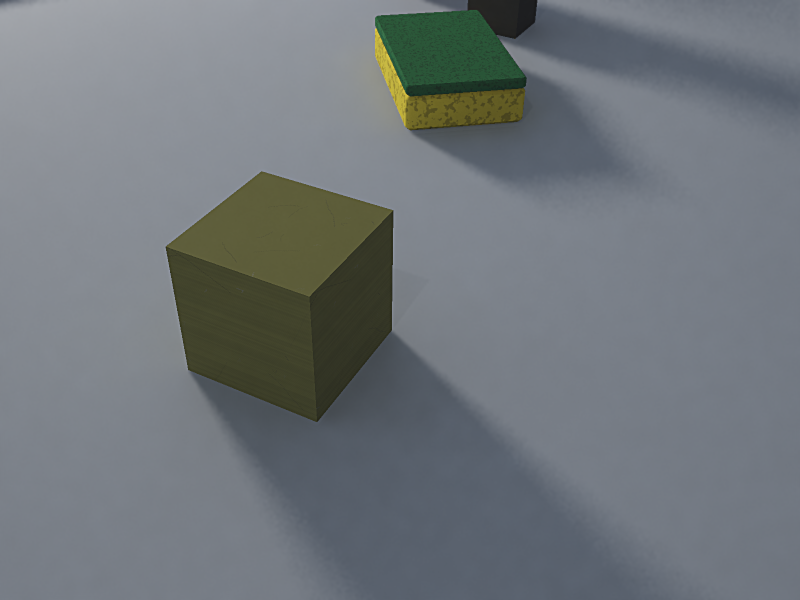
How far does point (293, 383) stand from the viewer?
0.951 feet

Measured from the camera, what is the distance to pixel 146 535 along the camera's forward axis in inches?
10.21

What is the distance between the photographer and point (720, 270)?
36.7 centimetres

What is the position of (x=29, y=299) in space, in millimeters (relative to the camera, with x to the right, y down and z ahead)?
(-146, 0, 345)

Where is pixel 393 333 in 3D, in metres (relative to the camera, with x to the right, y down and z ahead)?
(-0.002, 0.013, 0.332)

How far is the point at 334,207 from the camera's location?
301 mm

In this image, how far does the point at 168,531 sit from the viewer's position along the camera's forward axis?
0.855 ft

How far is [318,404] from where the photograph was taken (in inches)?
11.51

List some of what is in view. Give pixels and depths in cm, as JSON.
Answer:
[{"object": "sponge", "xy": [448, 70], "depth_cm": 45.7}]

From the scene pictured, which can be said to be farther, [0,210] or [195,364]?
[0,210]

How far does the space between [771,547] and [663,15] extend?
0.43 meters

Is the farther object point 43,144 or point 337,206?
point 43,144

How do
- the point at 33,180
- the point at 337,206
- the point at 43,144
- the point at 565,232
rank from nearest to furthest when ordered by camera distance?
the point at 337,206, the point at 565,232, the point at 33,180, the point at 43,144

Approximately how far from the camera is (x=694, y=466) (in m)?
0.28

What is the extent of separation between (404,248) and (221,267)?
118mm

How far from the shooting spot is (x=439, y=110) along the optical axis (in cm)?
45.3

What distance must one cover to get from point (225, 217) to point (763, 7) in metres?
0.47

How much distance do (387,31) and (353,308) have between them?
0.26 metres
